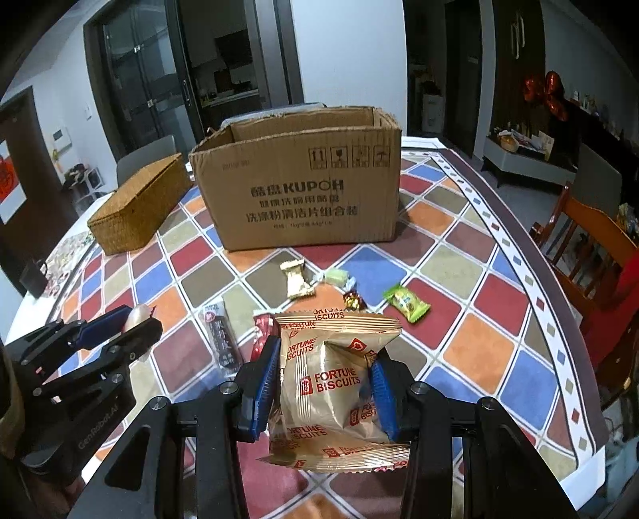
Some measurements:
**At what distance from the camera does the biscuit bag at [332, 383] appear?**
3.2in

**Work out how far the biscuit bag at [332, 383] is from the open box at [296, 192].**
8.7in

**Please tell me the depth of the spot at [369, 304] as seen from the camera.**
10.0in

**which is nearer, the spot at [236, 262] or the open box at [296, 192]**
the open box at [296, 192]

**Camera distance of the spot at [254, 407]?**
2.7in

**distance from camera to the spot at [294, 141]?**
8.4in

